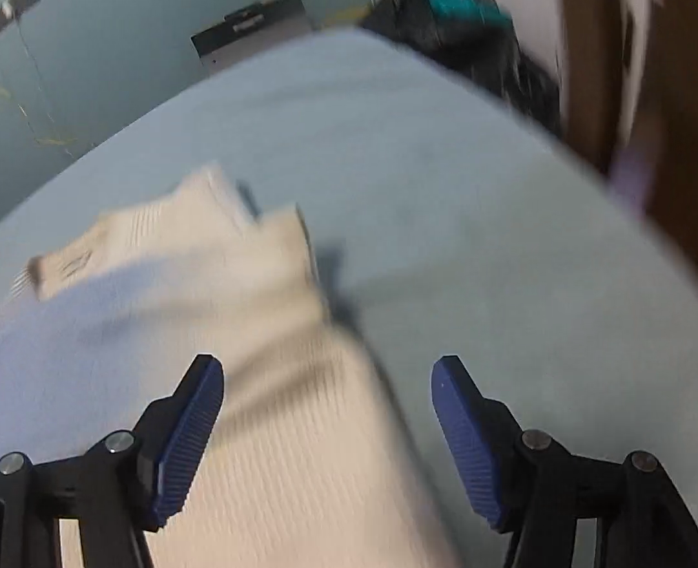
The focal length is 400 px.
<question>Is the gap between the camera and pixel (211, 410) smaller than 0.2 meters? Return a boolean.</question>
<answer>true</answer>
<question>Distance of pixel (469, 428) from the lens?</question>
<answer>Looks like 0.083 meters.</answer>
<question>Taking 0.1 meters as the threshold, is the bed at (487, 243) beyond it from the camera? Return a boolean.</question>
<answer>true</answer>
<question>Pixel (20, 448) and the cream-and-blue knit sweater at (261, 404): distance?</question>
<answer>Straight line: 0.209 meters.</answer>
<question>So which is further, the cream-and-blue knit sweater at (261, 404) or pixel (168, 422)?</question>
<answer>The cream-and-blue knit sweater at (261, 404), it's more distant.</answer>
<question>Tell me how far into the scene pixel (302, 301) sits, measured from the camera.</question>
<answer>0.225 meters.</answer>
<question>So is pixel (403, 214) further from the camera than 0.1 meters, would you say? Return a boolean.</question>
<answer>true</answer>
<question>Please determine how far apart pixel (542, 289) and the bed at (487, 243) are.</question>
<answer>I'd say 0.044 meters.</answer>
